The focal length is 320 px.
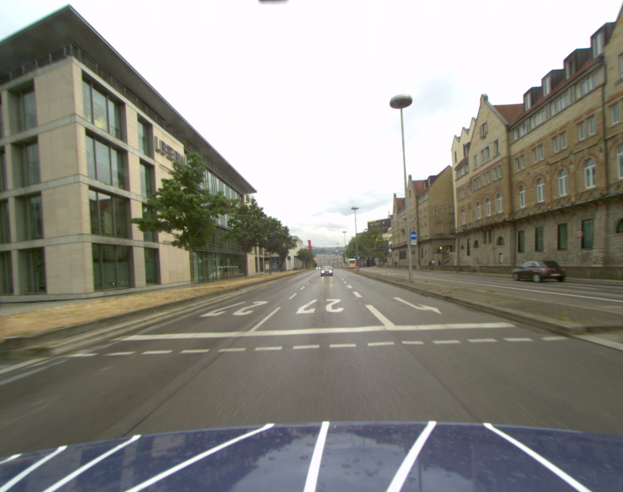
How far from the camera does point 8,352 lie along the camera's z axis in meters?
6.00

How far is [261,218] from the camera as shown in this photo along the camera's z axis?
36798 millimetres

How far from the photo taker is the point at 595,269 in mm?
18808

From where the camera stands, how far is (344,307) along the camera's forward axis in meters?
12.0

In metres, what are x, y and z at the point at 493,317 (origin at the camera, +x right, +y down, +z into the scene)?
(5.15, 2.01, 8.50)

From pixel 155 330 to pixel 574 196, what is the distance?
1250 inches

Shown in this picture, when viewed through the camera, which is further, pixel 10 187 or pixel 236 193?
pixel 236 193

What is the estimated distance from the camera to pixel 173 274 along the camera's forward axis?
3045 centimetres

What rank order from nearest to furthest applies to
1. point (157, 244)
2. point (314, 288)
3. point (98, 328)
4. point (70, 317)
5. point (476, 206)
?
1. point (98, 328)
2. point (70, 317)
3. point (314, 288)
4. point (157, 244)
5. point (476, 206)

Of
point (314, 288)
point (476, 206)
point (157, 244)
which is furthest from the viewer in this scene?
point (476, 206)

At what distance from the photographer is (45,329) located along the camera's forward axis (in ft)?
25.5

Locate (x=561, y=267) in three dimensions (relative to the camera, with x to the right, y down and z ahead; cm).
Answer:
(1536, 131, 1850)

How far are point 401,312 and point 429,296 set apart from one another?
14.5ft

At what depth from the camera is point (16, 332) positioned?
7493mm

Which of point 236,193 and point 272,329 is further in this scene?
point 236,193

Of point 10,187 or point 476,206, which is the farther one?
point 476,206

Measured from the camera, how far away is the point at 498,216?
36597 millimetres

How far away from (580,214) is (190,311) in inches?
1178

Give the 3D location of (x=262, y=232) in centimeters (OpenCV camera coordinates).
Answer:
(-560, -147, 3706)

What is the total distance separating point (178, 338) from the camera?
25.7ft

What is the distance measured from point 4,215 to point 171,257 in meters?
11.4

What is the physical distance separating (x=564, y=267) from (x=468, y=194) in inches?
1165

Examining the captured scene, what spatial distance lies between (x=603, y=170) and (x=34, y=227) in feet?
135
